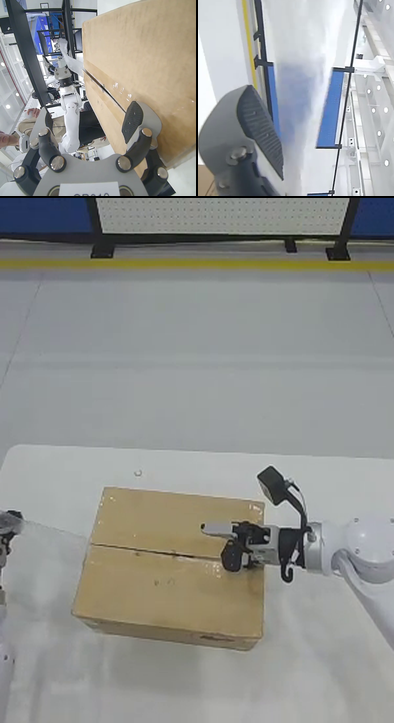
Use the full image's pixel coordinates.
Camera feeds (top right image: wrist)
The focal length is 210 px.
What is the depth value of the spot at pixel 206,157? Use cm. approximately 10 centimetres
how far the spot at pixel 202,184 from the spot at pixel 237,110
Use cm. approximately 20 centimetres
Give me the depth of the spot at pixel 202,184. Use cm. approximately 27 centimetres
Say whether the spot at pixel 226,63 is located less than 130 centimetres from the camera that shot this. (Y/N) N
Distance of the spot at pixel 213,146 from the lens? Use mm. approximately 96 millimetres
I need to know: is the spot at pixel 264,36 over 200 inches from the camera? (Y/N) N
